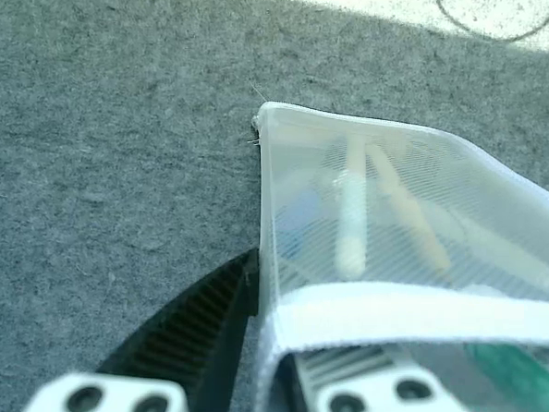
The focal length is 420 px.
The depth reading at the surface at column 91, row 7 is 10.4 inches.
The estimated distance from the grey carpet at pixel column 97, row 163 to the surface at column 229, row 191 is 3.4 inches.
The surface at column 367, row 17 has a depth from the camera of 10.8 inches.
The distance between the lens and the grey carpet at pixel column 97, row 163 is 10.6 inches.
